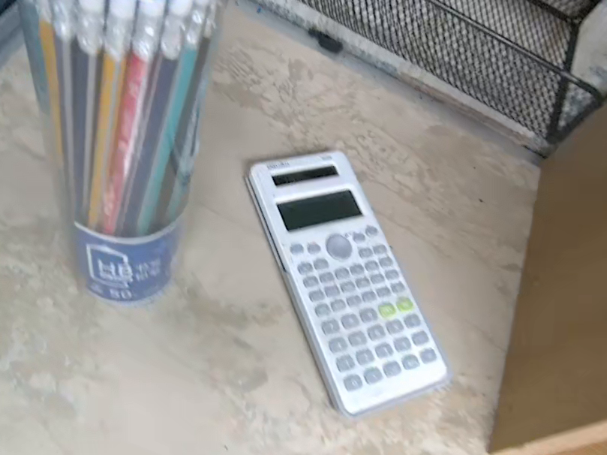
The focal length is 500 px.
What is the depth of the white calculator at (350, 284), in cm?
32.3
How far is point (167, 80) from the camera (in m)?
0.156
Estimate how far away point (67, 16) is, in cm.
13.5
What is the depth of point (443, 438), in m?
0.310
